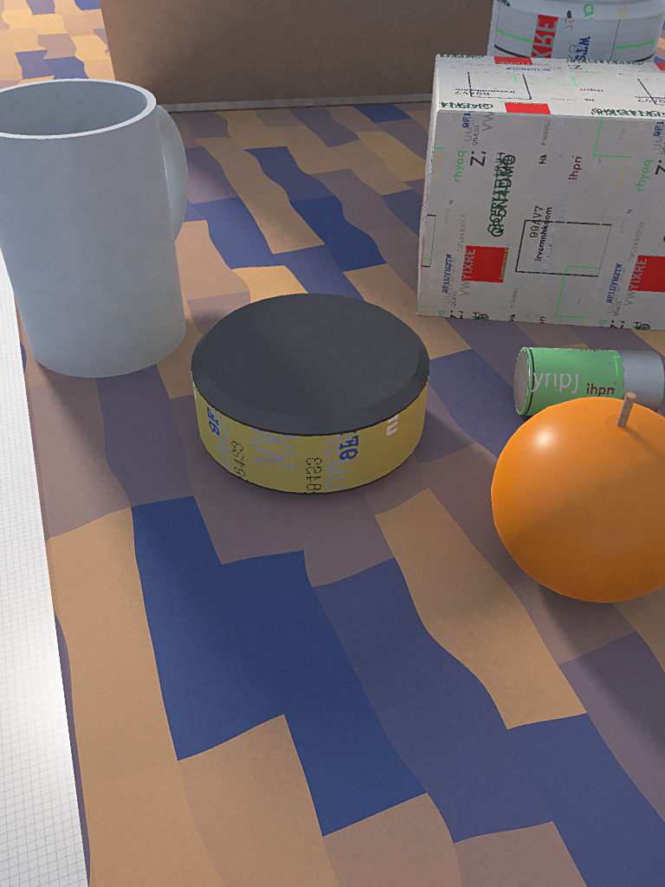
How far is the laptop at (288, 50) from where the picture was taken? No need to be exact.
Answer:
53 cm
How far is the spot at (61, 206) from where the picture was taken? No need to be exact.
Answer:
26 cm
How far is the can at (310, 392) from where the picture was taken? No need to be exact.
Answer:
25 cm
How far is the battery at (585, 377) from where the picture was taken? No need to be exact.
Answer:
28 cm
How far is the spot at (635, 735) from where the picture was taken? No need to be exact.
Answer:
20 cm
